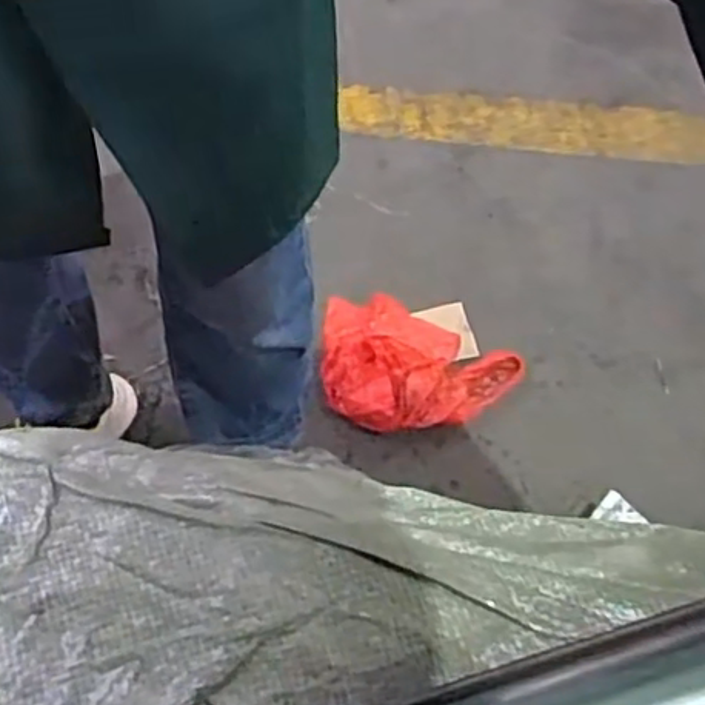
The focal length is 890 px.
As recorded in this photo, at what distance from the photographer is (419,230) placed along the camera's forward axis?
1259 mm

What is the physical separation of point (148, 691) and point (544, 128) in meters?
1.139

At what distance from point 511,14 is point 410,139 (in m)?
0.377

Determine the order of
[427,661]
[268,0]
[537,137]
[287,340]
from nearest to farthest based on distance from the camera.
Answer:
1. [427,661]
2. [268,0]
3. [287,340]
4. [537,137]

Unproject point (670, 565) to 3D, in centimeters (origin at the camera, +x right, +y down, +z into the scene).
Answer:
(14.3, 9.6, 41.0)

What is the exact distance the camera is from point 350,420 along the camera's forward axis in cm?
110.1

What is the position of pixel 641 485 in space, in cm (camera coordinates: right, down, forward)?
(32.6, 15.0, 102.5)

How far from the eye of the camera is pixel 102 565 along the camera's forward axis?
1.316 feet

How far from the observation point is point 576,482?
1.029m

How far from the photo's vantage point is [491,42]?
1472 mm

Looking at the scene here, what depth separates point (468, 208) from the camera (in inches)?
50.79

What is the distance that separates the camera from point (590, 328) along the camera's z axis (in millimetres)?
1152

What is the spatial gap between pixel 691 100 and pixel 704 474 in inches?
22.69

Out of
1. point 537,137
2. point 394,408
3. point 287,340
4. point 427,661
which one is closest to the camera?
point 427,661

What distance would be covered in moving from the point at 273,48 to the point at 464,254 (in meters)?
0.770

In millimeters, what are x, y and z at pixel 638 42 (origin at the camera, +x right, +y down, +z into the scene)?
(457, -497, 1429)

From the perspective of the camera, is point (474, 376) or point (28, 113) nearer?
point (28, 113)

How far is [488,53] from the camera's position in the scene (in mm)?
1464

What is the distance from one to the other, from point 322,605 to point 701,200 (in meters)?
1.038

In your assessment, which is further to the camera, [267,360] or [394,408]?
[394,408]

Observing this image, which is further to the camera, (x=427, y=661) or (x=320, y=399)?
(x=320, y=399)

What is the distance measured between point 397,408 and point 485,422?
0.112 meters

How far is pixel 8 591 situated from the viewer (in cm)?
39.4
